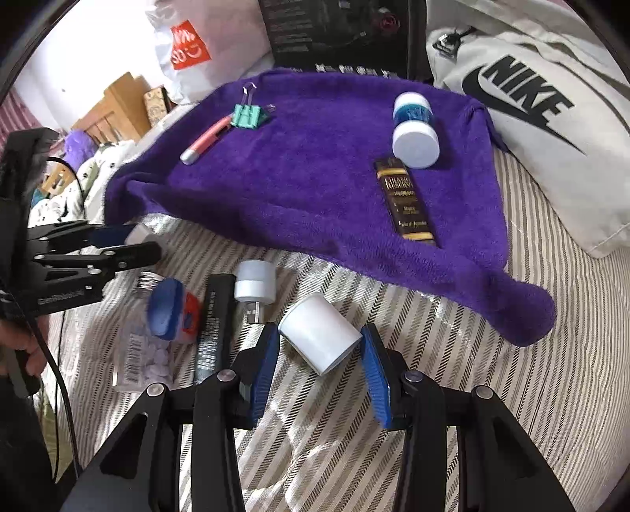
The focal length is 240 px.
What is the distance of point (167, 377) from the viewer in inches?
4.80

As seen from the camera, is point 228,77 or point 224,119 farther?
point 228,77

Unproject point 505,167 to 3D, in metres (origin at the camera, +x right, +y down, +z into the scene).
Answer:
(0.180, -0.097, 0.168)

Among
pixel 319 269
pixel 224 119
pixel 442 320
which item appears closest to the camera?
pixel 442 320

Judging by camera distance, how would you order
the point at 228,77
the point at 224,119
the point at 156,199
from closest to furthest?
the point at 156,199 < the point at 224,119 < the point at 228,77

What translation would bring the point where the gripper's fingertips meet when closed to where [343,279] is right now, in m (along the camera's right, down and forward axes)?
(0.013, -0.030, 0.013)

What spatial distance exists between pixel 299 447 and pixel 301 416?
1.9cm

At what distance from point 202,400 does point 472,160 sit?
21.2 centimetres

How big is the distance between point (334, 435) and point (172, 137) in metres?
0.327

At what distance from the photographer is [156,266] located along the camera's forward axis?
17.1cm

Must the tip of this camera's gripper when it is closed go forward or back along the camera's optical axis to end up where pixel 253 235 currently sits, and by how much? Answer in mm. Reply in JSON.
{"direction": "forward", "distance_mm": 20}

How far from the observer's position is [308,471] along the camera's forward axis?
9.5 centimetres

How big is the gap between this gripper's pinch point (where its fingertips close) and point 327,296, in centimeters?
2.3

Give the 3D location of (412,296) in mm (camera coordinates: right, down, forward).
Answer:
(53, 16, 131)

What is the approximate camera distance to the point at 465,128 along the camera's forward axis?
0.164 meters

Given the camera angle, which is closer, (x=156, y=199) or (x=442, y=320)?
(x=442, y=320)

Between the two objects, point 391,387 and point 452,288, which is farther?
point 452,288

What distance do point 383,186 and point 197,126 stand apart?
25.3cm

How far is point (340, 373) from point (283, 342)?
0.119 feet

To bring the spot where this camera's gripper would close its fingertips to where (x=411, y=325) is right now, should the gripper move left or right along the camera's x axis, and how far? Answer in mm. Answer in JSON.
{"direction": "right", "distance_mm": 50}

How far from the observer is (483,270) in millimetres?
92

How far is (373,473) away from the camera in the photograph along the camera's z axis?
91 millimetres

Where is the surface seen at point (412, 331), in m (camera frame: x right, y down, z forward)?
(0.051, 0.035, 0.124)

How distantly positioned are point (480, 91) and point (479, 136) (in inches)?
2.91

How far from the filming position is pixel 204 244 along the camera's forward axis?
17.2 cm

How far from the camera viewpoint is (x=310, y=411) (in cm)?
11.2

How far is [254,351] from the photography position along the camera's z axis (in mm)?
92
